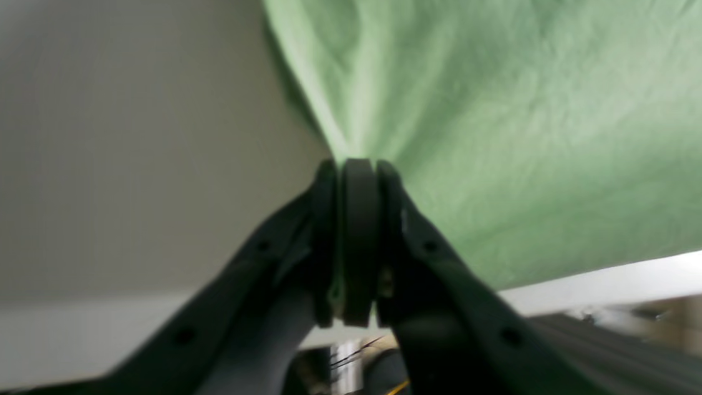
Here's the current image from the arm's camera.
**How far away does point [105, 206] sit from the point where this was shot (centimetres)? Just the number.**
16.0

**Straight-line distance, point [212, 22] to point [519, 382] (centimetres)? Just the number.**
17.9

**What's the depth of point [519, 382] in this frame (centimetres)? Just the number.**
5.4

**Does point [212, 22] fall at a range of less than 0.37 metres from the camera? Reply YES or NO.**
YES

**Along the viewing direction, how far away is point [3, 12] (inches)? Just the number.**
5.7

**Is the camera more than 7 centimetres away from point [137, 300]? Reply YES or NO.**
YES

